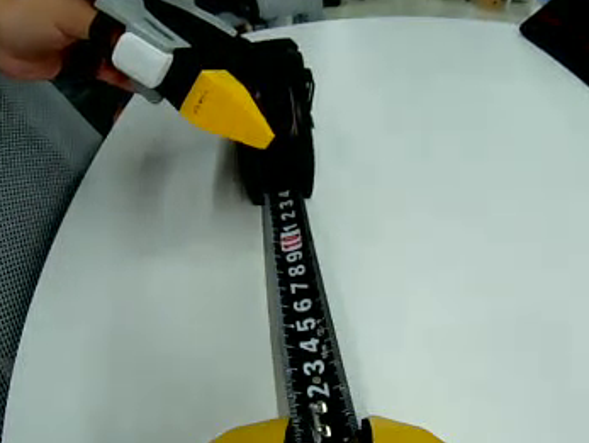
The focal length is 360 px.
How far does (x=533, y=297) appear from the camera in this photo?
15.1 centimetres

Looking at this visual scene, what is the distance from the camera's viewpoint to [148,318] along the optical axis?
0.175 meters

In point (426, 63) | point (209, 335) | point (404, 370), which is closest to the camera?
point (404, 370)

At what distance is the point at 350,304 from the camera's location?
0.166 meters

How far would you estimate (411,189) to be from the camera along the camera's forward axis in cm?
21.4

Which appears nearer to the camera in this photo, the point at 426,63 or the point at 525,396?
the point at 525,396

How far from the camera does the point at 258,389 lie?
143 millimetres

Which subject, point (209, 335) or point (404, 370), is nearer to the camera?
point (404, 370)

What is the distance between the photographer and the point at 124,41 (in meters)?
0.158

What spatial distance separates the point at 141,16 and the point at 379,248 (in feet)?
0.614

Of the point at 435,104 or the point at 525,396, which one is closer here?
the point at 525,396

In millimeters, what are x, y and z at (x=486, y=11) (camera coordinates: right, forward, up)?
(1885, 2833, 2200)

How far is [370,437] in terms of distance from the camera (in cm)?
8.7

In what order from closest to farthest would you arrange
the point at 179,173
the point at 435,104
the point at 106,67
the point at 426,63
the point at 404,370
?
the point at 404,370 → the point at 106,67 → the point at 179,173 → the point at 435,104 → the point at 426,63

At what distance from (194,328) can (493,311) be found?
0.147 meters

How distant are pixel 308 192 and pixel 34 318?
0.643 feet

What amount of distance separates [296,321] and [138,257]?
117 millimetres

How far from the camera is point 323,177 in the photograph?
0.761ft

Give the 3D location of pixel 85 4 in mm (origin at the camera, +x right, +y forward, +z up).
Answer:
(-127, 158, 129)

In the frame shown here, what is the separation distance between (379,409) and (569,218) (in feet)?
0.560

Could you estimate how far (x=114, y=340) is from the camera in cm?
16.8

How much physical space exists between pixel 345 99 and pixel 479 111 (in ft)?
0.390

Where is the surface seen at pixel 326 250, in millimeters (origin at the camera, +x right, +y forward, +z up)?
(17, 190, -15)
